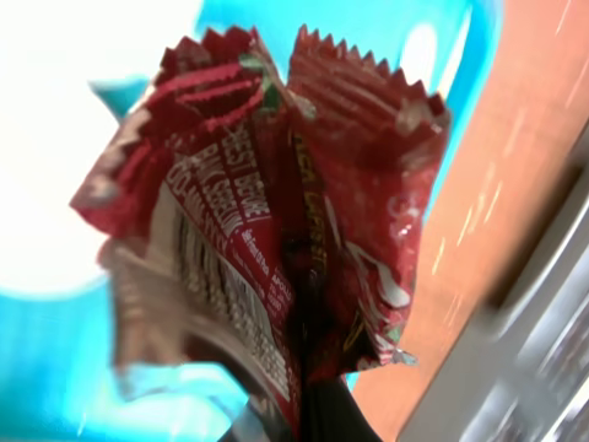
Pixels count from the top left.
The camera sees the surface at [416, 414] at a depth of 35.5 cm.
The camera sees the surface at [530, 316] at a depth of 28.5 cm.
The camera sees the surface at [460, 43] at a depth of 26.1 cm.
The camera sees the surface at [71, 377] at a depth of 30.0 cm.
The camera sees the surface at [329, 30] at a depth of 25.1 cm.
The camera sees the surface at [0, 189] at a depth of 22.8 cm.
Seen from the camera, the surface at [15, 343] lies at a depth of 28.7 cm.
